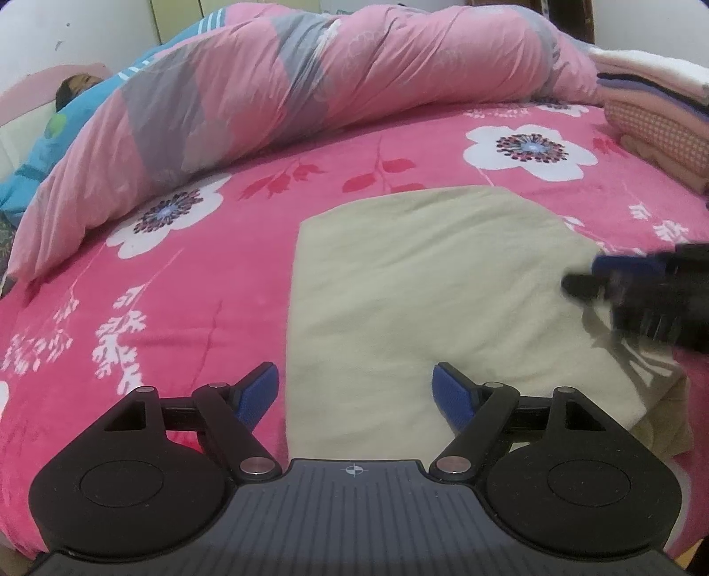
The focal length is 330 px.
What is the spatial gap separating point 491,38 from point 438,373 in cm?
70.0

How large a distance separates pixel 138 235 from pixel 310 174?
0.950ft

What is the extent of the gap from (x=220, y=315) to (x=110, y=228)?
43.2cm

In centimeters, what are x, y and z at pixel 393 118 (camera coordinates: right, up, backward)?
(7.4, 34.3, -59.4)

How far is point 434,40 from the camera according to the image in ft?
1.545

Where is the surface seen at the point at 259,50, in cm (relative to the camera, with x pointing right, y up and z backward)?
(-15.7, 39.3, -41.9)

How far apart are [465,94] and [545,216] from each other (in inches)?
20.26

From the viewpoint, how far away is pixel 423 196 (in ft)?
0.803

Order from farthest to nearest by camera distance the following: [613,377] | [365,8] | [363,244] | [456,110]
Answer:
[456,110] > [365,8] > [363,244] > [613,377]

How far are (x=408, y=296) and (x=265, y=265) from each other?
168mm

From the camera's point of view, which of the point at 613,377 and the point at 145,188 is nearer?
the point at 613,377

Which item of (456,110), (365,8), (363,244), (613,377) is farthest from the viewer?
(456,110)

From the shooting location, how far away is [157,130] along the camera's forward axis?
0.410 meters

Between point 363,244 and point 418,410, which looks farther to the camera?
point 363,244

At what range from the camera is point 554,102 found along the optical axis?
2.133 feet

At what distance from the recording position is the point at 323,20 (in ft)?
1.482

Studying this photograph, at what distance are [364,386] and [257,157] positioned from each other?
1.774 ft

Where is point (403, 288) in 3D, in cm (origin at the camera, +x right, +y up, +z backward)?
(2.7, 0.1, -18.7)

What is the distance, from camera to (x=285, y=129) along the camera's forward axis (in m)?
0.526

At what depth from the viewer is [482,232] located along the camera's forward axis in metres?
0.207

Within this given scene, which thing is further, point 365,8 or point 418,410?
point 365,8

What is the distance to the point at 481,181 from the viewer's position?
1.210 feet

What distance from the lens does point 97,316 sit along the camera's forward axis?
28.7cm
